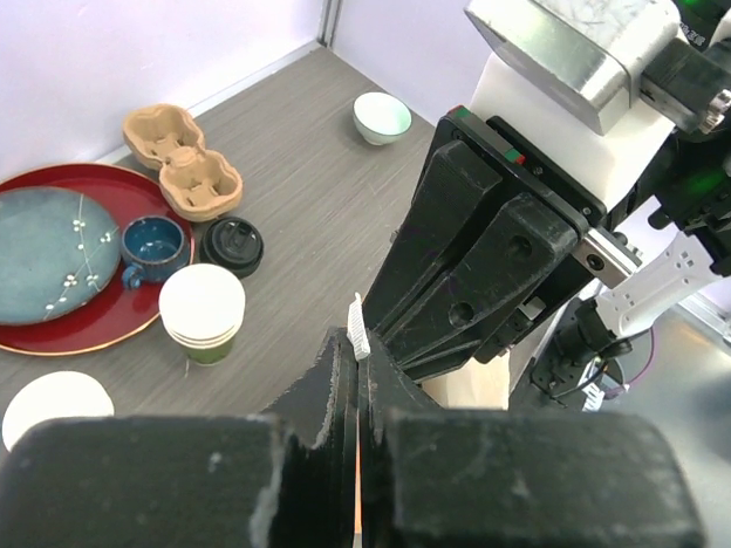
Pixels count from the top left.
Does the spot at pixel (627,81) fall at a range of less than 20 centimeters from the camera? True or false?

True.

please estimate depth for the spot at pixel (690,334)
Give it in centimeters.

About 84.1 centimeters from the camera.

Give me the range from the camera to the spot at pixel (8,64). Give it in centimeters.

54.6 centimeters.

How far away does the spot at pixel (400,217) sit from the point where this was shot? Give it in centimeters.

About 81.2 centimeters.

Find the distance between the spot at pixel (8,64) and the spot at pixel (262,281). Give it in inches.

Somewhere around 15.8 inches.

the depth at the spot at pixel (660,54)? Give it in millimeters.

Depth: 103 millimeters.

